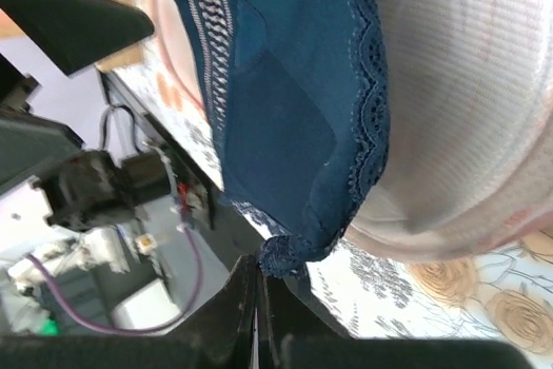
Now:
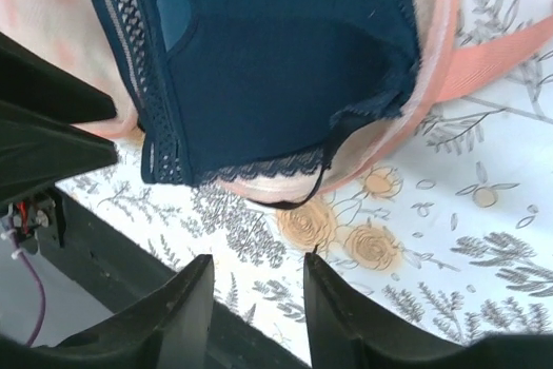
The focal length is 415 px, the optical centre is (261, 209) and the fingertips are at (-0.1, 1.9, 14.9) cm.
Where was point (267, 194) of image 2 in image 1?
[380, 234]
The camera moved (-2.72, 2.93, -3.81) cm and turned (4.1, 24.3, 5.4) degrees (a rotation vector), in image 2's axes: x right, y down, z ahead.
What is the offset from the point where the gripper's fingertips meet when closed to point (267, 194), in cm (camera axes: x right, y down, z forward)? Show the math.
Match in image 1: (380, 234)
Lens distortion: small
Corrected for the turn = (380, 234) rotated by (-4.1, -24.3, -5.4) degrees = (204, 260)
Disparity in y = 260 - 194 = 66 px
Pixels from centre = 260 - 209 = 51 px
Depth = (focal length * move down - pixels from centre * move ahead) / disparity = (415 * 2.93 - 51 * (-3.81)) / 66 = (1215.95 - (-194.31)) / 66 = 1410.26 / 66 = 21.4 cm
Right of the camera = (x - centre x) * depth / focal length = (267 - 261) * 21.4 / 415 = 0.3 cm
Down from the camera = (y - centre y) * depth / focal length = (194 - 209) * 21.4 / 415 = -0.8 cm
From the fingertips = (right, down, depth) - fingertips = (0.3, -0.8, 21.4) - (-0.1, 1.9, 14.9) = (0.4, -2.7, 6.5) cm
If I closed now, would that point be between the fingertips? no
